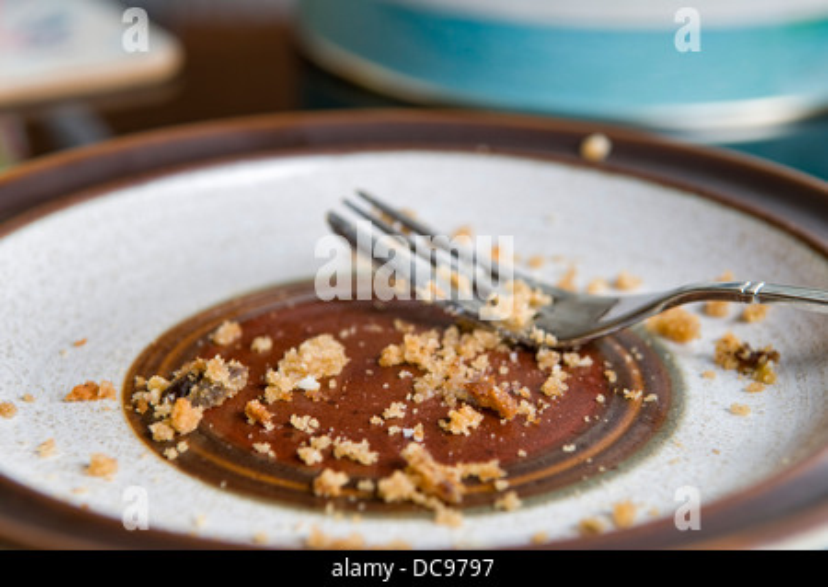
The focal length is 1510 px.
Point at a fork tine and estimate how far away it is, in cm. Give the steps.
Location: (435, 256)
Opposite edges: (345, 201), (494, 291)
Size in pixels = sqrt((494 - 345)^2 + (291 - 201)^2) = 174 px
True size: about 3.3 cm
Distance from the camera = focal length * true size / size in pixels = 1510 * 3.3 / 174 = 28.6 cm
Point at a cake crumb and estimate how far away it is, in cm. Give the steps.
Location: (304, 368)
Opposite edges: (265, 394), (341, 345)
Size in pixels = sqrt((341 - 265)^2 + (394 - 345)^2) = 90 px
True size: about 1.6 cm
Distance from the camera = focal length * true size / size in pixels = 1510 * 1.6 / 90 = 26.8 cm
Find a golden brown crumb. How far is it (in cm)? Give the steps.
Location: (186, 394)
Opposite edges: (140, 413), (243, 367)
Size in pixels = sqrt((243 - 140)^2 + (413 - 367)^2) = 113 px
True size: about 1.9 cm
Distance from the camera = focal length * true size / size in pixels = 1510 * 1.9 / 113 = 25.4 cm
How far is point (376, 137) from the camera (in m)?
0.334
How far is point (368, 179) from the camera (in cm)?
32.6
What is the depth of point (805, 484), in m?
0.215
